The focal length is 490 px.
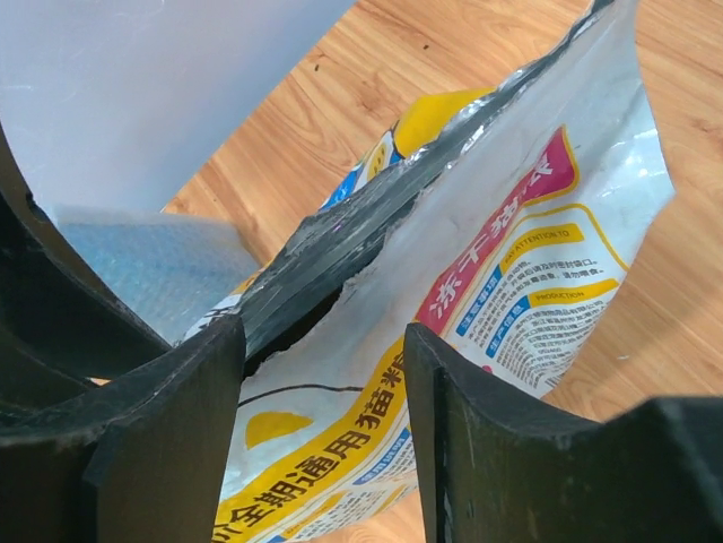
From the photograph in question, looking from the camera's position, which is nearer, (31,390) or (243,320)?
(31,390)

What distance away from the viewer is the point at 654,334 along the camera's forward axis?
1.132 ft

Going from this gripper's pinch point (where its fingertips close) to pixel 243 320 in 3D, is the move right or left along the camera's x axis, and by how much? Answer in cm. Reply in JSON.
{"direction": "left", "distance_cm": 2.3}

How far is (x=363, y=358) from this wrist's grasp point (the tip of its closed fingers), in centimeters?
1.9

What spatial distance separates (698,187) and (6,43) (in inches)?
21.58

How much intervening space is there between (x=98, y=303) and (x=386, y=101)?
1.253 feet

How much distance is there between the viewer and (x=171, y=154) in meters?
0.55

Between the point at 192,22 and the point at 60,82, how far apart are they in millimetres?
135

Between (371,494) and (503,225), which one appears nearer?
(503,225)

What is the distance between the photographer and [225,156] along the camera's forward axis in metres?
0.53

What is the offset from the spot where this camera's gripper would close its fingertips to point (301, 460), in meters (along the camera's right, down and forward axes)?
(-0.010, 0.050, 0.022)

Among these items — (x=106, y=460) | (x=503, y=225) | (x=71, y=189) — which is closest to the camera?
(x=106, y=460)

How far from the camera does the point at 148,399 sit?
8.4cm

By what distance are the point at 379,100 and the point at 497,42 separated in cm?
11.9

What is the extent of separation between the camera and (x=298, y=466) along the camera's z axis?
0.17m

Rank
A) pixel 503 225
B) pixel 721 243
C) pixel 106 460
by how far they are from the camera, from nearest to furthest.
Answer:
pixel 106 460 < pixel 503 225 < pixel 721 243

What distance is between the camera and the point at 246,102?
555 mm

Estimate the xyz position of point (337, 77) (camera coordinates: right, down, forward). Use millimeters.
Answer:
(-26, -201, 500)

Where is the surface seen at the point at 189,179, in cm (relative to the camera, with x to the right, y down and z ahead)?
(-21.3, -11.3, 58.6)

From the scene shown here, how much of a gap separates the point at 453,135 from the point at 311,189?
364mm

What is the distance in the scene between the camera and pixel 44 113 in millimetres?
434

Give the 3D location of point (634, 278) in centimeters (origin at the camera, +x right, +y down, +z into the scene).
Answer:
(19.7, 0.5, 35.7)

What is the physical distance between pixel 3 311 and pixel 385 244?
0.12 m

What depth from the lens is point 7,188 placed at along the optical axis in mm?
123

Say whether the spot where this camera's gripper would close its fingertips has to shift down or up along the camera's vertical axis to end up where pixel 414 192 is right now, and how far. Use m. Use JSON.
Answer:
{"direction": "up", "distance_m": 0.038}

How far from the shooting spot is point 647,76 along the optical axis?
1.274 feet

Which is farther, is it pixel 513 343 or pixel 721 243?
pixel 721 243
